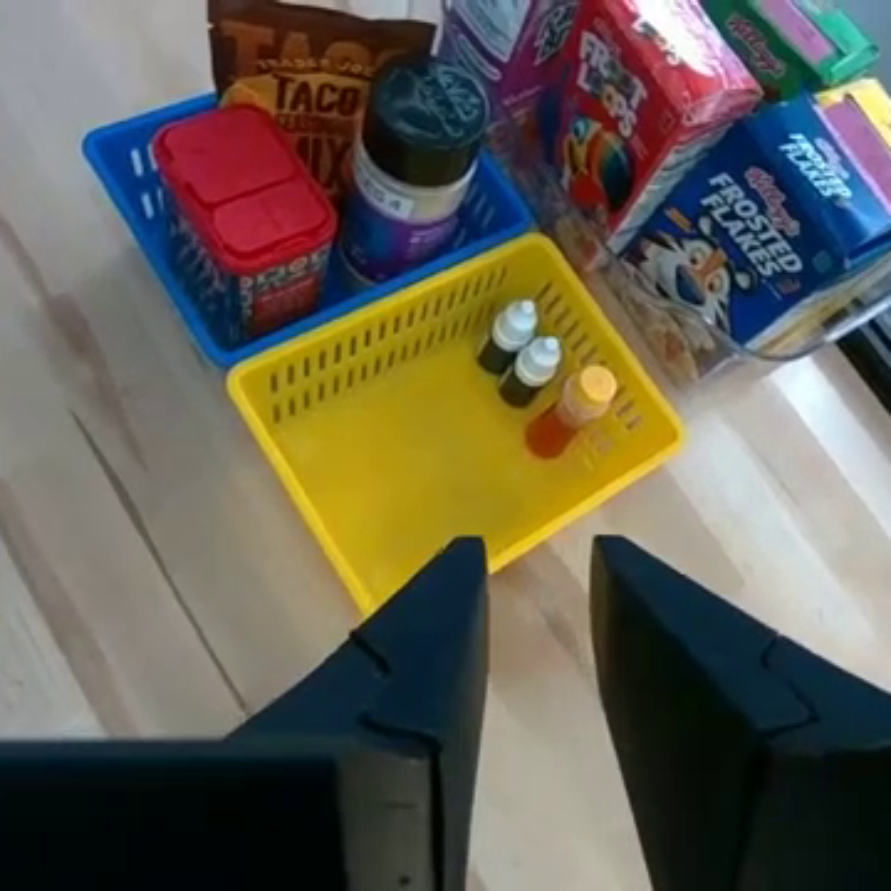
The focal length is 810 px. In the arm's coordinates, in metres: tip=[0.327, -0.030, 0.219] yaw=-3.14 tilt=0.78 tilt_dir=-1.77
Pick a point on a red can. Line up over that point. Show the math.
Red can: pixel (253, 223)
Where the gripper would land: (389, 711)
Offset right in the image ≈ -0.065 m
Offset up in the image ≈ 0.155 m
Image right, in the arm's axes = (cos(yaw), sin(yaw)) = (cos(-3.14), sin(-3.14)) = (-1.000, -0.002)
Image up, in the arm's axes = (-sin(yaw), cos(yaw)) = (0.002, -1.000)
Move = offset right × image right + offset up × image up = -0.065 × (-1.000, -0.002) + 0.155 × (0.002, -1.000) = (0.065, -0.155) m
Target = tip + move = (0.327, -0.030) + (0.065, -0.155) = (0.392, -0.185) m
Distance to move = √(0.065² + (-0.155)²) = 0.168 m
Lined up to begin with (within 0.02 m)? 0.168 ≥ 0.02, so no
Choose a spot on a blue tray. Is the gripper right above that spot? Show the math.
Blue tray: pixel (496, 219)
Where the gripper would land: (389, 711)
Offset right in the image ≈ 0.032 m
Offset up in the image ≈ 0.204 m
Image right, in the arm's axes = (cos(yaw), sin(yaw)) = (cos(-3.14), sin(-3.14)) = (-1.000, -0.002)
Image up, in the arm's axes = (-sin(yaw), cos(yaw)) = (0.002, -1.000)
Move = offset right × image right + offset up × image up = 0.032 × (-1.000, -0.002) + 0.204 × (0.002, -1.000) = (-0.032, -0.204) m
Target = tip + move = (0.327, -0.030) + (-0.032, -0.204) = (0.295, -0.234) m
Distance to move = √((-0.032)² + (-0.204)²) = 0.206 m
Lined up (within 0.02 m)? 0.206 ≥ 0.02, so no
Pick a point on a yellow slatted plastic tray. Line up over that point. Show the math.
Yellow slatted plastic tray: pixel (379, 419)
Where the gripper would land: (389, 711)
Offset right in the image ≈ -0.011 m
Offset up in the image ≈ 0.123 m
Image right, in the arm's axes = (cos(yaw), sin(yaw)) = (cos(-3.14), sin(-3.14)) = (-1.000, -0.002)
Image up, in the arm's axes = (-sin(yaw), cos(yaw)) = (0.002, -1.000)
Move = offset right × image right + offset up × image up = -0.011 × (-1.000, -0.002) + 0.123 × (0.002, -1.000) = (0.011, -0.123) m
Target = tip + move = (0.327, -0.030) + (0.011, -0.123) = (0.338, -0.153) m
Distance to move = √(0.011² + (-0.123)²) = 0.123 m
Lined up to begin with (within 0.02 m)? 0.123 ≥ 0.02, so no
